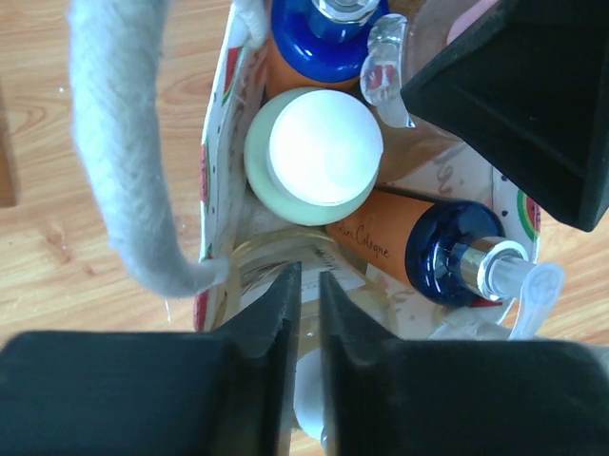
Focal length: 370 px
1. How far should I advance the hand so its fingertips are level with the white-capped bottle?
~4.1 centimeters
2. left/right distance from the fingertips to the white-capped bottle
right: 0.5 centimeters
